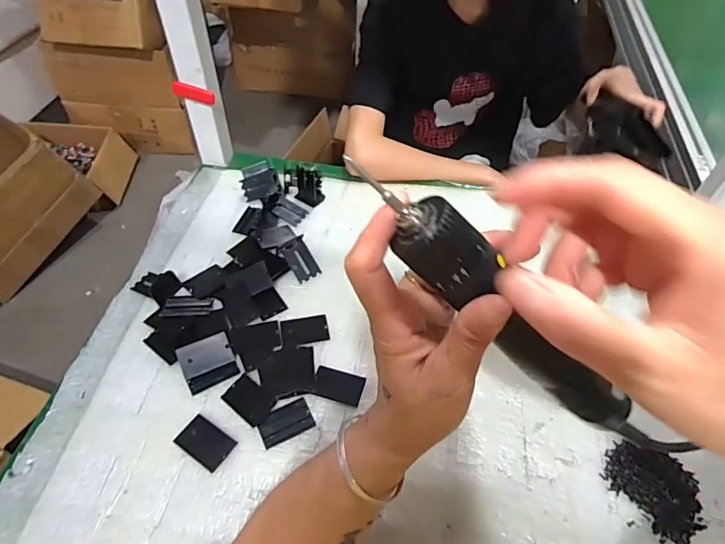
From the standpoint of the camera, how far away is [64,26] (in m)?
1.571

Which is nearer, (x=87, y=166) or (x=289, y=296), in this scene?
(x=289, y=296)

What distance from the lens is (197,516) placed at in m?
0.428

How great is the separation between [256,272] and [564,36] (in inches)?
28.19

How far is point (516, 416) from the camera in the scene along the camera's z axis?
50.1 cm

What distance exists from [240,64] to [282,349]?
2.061 meters

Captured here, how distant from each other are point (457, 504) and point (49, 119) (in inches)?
87.71

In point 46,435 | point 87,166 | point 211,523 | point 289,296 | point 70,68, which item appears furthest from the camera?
point 87,166

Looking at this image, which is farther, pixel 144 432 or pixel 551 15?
pixel 551 15

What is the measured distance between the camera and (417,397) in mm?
234

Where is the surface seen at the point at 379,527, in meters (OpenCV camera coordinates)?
(0.016, 0.235, 0.429)

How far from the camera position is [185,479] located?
1.480 ft

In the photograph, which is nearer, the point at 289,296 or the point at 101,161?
the point at 289,296

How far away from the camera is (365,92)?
82.2 cm

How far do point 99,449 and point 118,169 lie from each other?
1675 millimetres

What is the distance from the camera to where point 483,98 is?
36.05 inches

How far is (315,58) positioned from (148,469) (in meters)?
2.039

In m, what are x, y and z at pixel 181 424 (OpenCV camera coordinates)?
(-0.186, 0.157, 0.480)

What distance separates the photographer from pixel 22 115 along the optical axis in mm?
1942

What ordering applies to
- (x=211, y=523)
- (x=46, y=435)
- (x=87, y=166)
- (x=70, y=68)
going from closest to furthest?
(x=211, y=523)
(x=46, y=435)
(x=70, y=68)
(x=87, y=166)

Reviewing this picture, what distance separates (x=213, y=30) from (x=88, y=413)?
2.597 meters

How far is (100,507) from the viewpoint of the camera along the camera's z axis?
430mm

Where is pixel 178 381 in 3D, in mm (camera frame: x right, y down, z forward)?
(-202, 120, 511)
